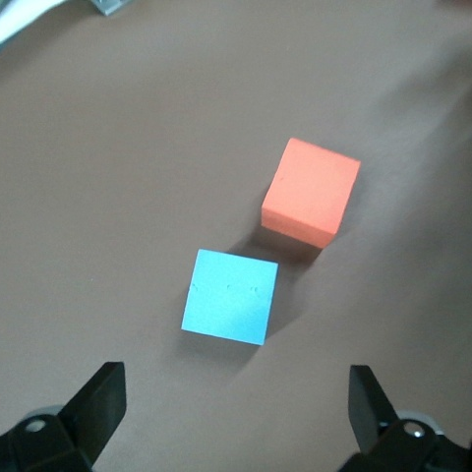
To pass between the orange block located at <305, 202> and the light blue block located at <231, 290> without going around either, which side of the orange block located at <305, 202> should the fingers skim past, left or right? Left
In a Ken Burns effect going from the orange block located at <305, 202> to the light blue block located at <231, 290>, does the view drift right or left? Left
